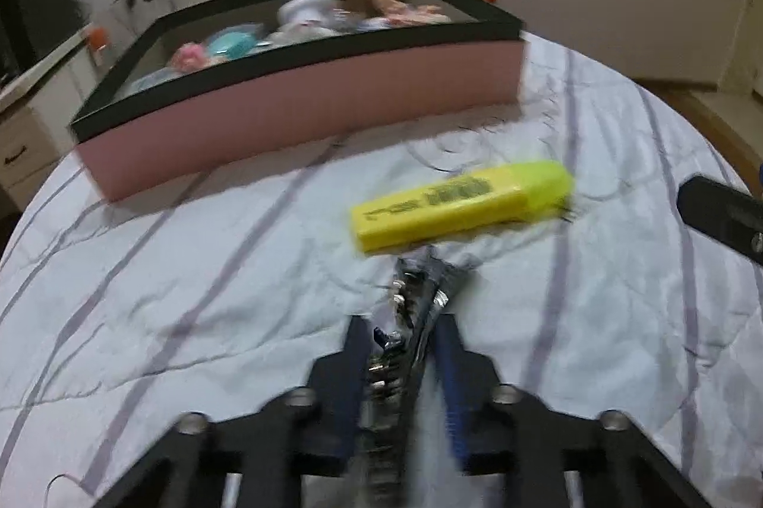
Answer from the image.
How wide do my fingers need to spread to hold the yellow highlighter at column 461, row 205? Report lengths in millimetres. 27
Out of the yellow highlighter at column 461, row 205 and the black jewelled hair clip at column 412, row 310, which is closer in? black jewelled hair clip
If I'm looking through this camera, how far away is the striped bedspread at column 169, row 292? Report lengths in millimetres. 134
